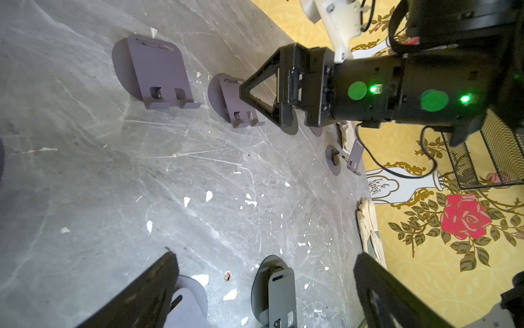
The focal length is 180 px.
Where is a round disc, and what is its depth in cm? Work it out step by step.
Pixel: (335, 167)
Opposite edges: (327, 146), (337, 174)
Span in the image = √((337 - 327)² + (174 - 146)²) = 30 px
Actual span ≈ 8.2 cm
Distance = focal length · actual span / span in the image = 180 · 8.2 / 30 = 49.2 cm
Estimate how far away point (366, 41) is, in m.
0.61
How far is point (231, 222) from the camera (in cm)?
25.3
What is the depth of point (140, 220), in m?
0.18
